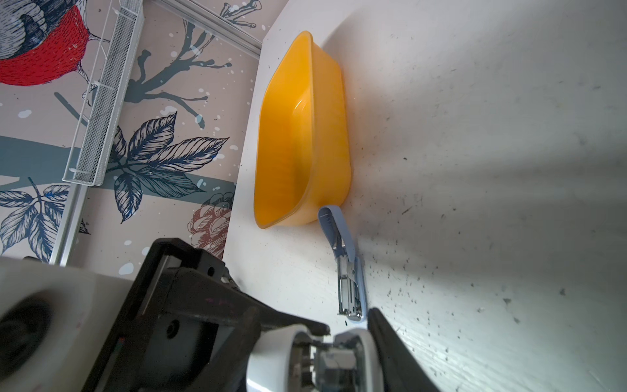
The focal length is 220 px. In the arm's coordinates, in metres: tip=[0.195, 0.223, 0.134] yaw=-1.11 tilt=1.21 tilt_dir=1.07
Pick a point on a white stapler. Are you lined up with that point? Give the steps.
White stapler: pixel (276, 359)
Where the gripper would land if it went straight down: (452, 307)
Gap right in the image ≈ 0.005 m (measured parallel to the ground, though from here the point appears left of the landing spot)
Gap up in the image ≈ -0.011 m
Image right, in the arm's axes = (cos(yaw), sin(yaw)) = (cos(-1.11), sin(-1.11)) = (0.445, -0.896)
Image up, in the arm's axes = (-sin(yaw), cos(yaw)) = (0.896, 0.445)
Move = gap right × image right + gap up × image up = 0.005 × (0.445, -0.896) + (-0.011) × (0.896, 0.445) = (-0.008, -0.009) m
Target = tip + move = (0.195, 0.223) + (-0.008, -0.009) = (0.187, 0.214) m
Distance to move = √((-0.008)² + (-0.009)²) = 0.012 m
Lined up (within 0.02 m)? 0.012 < 0.02, so yes
